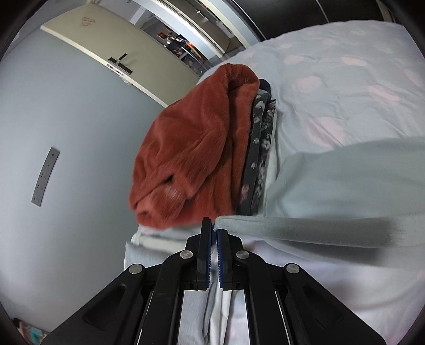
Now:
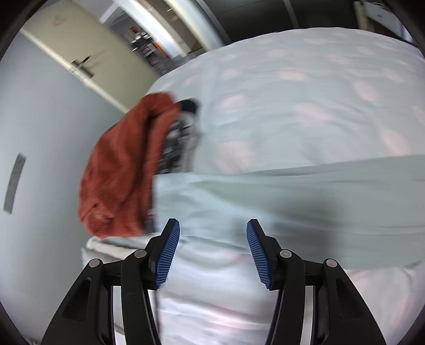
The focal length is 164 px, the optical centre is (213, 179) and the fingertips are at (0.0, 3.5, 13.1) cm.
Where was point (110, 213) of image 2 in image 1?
[190, 190]
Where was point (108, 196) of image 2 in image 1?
[191, 165]
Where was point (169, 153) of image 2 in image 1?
[260, 124]
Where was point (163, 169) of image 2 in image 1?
[255, 140]
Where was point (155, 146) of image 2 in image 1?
[243, 115]
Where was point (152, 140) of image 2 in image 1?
[239, 108]
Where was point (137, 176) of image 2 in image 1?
[226, 144]
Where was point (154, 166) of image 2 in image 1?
[246, 135]
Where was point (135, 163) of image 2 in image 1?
[225, 127]
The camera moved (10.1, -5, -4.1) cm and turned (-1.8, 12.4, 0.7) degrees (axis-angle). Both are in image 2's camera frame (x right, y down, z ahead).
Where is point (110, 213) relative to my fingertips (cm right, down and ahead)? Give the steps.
In image 1: (190, 190)
Lens distortion: too large to triangulate
Depth ≈ 22.8 cm
Right of the camera ≈ -16.9 cm
Down from the camera ≈ 5.6 cm
Offset = (right, down, depth) - fingertips = (-16.9, 5.6, 22.8) - (0.0, 3.5, 13.1) = (-16.9, 2.1, 9.7) cm
Would closing now pinch that exact spot? no
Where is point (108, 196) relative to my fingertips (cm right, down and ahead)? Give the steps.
In image 1: (191, 165)
Lens distortion: too large to triangulate
Depth ≈ 22.5 cm
Right of the camera ≈ -17.0 cm
Down from the camera ≈ 2.6 cm
Offset = (right, down, depth) - fingertips = (-17.0, 2.6, 22.5) - (0.0, 3.5, 13.1) = (-17.0, -0.9, 9.4) cm
Would closing now pinch that exact spot? no
